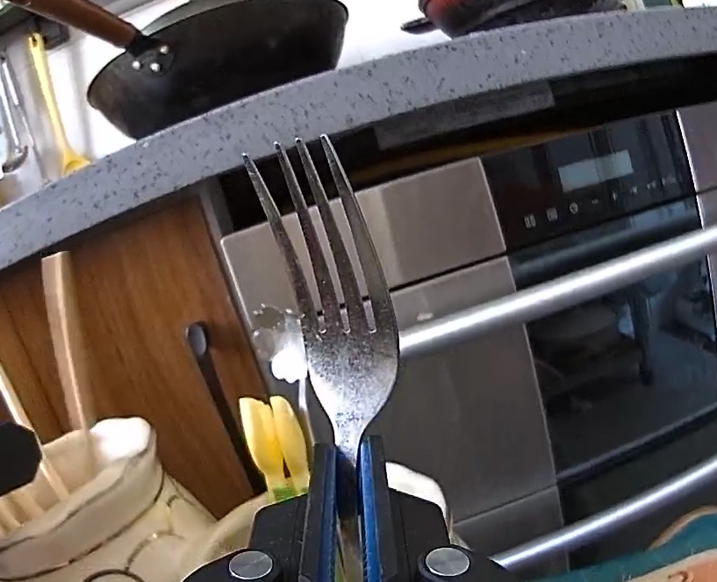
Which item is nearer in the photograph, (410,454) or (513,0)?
(410,454)

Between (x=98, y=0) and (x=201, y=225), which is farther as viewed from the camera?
(x=98, y=0)

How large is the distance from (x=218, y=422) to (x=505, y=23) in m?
0.582

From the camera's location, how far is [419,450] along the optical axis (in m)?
0.420

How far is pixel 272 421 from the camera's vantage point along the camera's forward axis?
0.167m

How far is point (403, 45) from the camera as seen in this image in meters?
0.922

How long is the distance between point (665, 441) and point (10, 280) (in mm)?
605

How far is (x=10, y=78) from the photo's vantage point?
0.818 meters

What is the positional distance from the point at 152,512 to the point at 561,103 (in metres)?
0.511

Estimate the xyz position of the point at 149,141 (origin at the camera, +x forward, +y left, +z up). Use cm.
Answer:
(34.3, 14.3, 10.4)

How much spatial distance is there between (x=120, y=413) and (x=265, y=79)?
1.363ft

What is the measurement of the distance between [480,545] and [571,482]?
10.2 cm

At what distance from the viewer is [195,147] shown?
34.7 cm

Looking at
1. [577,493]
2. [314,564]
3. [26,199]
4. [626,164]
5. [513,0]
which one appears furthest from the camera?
[513,0]

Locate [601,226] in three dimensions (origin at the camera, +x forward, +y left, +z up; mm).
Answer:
(406, -197, 54)

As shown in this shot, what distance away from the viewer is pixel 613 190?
0.402 meters

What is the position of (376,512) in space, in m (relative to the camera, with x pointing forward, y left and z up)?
(0.094, -0.003, -0.040)

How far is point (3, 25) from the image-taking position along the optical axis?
76.9 cm

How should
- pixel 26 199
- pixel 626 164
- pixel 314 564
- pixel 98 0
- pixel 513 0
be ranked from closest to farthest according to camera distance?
pixel 314 564, pixel 26 199, pixel 626 164, pixel 513 0, pixel 98 0

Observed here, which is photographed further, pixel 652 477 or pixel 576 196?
pixel 652 477

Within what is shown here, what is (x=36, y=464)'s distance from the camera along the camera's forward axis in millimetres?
127

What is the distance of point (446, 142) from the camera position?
19.62 inches

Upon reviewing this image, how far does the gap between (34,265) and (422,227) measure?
305 millimetres
